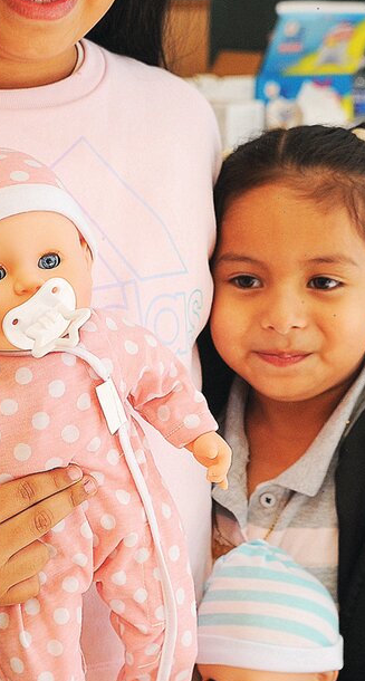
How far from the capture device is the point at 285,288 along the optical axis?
1074 mm

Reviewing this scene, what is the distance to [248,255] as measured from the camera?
1.09 meters

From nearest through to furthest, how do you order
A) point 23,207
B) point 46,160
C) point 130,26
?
point 23,207 → point 46,160 → point 130,26

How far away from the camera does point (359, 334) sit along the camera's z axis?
109 centimetres

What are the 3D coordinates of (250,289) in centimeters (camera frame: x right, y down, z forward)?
(6, -4, 110)

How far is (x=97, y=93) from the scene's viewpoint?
1.04m

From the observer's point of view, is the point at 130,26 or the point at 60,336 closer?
the point at 60,336

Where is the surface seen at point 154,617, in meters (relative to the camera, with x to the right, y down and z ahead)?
(-0.02, 0.20, 0.90)

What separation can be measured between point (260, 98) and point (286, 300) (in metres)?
1.60

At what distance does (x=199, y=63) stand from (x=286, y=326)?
1744mm

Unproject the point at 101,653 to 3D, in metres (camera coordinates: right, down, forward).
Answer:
(-0.06, 0.25, 0.98)

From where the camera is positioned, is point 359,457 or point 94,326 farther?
point 359,457

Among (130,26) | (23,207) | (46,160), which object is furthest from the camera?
(130,26)

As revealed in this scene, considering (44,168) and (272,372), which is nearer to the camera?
(44,168)

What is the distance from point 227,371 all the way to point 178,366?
0.27 meters

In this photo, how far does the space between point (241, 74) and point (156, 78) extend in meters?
1.66

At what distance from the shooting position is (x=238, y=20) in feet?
9.74

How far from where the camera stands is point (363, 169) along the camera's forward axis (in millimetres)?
1113

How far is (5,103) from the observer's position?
39.0 inches

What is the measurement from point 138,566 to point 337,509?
10.3 inches

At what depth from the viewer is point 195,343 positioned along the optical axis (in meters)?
1.14

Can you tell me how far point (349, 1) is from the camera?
3.23m

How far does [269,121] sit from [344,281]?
1.45 metres
